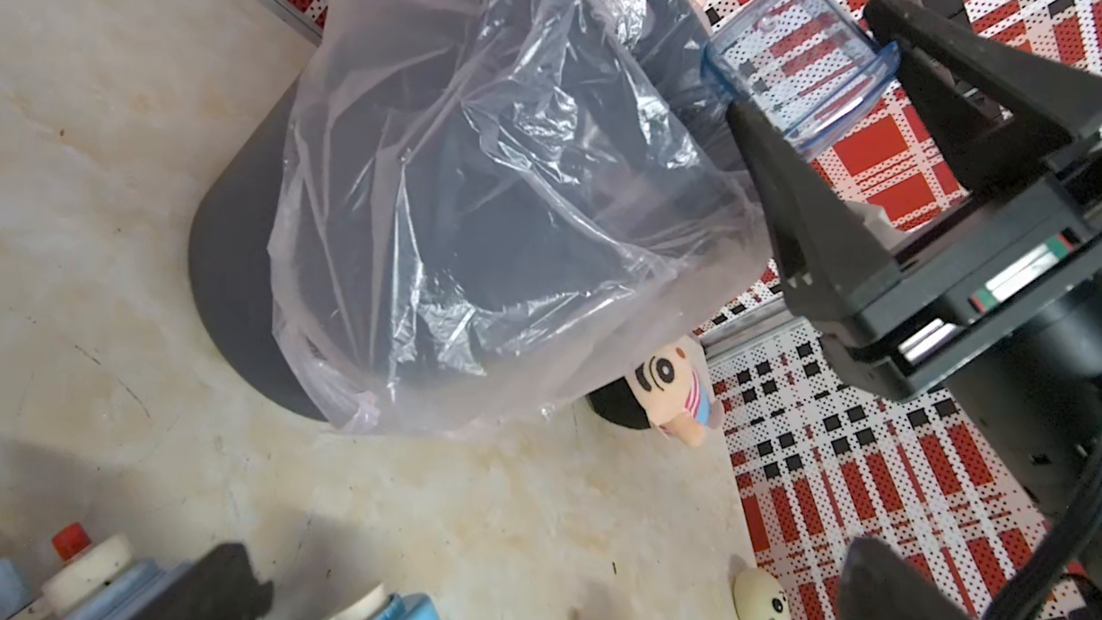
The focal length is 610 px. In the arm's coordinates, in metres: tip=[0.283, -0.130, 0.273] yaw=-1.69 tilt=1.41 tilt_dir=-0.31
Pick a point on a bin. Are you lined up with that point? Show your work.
Bin: at (467, 144)
Where the gripper would land if it went straight down: below the image
Error right in the image ≈ -0.008 m
Error up in the image ≈ 0.127 m
Image right, in the arm's axes = (cos(yaw), sin(yaw)) = (cos(-1.69), sin(-1.69)) = (-0.119, -0.993)
Image up, in the arm's axes = (-sin(yaw), cos(yaw)) = (0.993, -0.119)
Move = error right × image right + error up × image up = -0.008 × (-0.119, -0.993) + 0.127 × (0.993, -0.119) = (0.127, -0.007) m
New position = tip + move = (0.283, -0.130) + (0.127, -0.007) = (0.410, -0.137) m
Distance to move = √(0.127² + (-0.007)²) = 0.127 m
Lined up (within 0.02 m)? 0.127 ≥ 0.02, so no
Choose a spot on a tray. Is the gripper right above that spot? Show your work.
Tray: at (796, 61)
Where the gripper would land if it went straight down: below the image
Error right in the image ≈ 0.063 m
Error up in the image ≈ 0.167 m
Image right, in the arm's axes = (cos(yaw), sin(yaw)) = (cos(-1.69), sin(-1.69)) = (-0.119, -0.993)
Image up, in the arm's axes = (-sin(yaw), cos(yaw)) = (0.993, -0.119)
Move = error right × image right + error up × image up = 0.063 × (-0.119, -0.993) + 0.167 × (0.993, -0.119) = (0.158, -0.082) m
New position = tip + move = (0.283, -0.130) + (0.158, -0.082) = (0.441, -0.212) m
Distance to move = √(0.158² + (-0.082)²) = 0.178 m
Lined up (within 0.02 m)? 0.178 ≥ 0.02, so no
